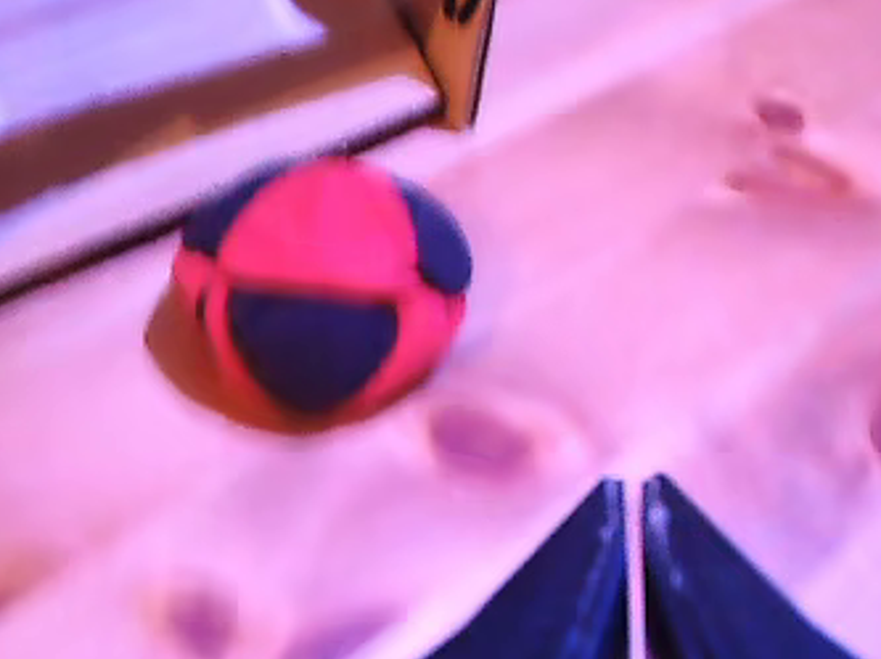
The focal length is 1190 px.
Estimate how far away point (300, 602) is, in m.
0.234
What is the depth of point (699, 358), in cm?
29.4
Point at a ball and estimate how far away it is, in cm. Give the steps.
Location: (321, 273)
Edge pixels: (210, 342), (454, 220)
Size in the image = sqrt((454 - 210)^2 + (342 - 220)^2) = 273 px
Real size ≈ 5.9 cm
Depth = focal length * real size / size in the image = 1190 * 5.9 / 273 = 25.7 cm
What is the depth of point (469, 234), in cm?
30.4
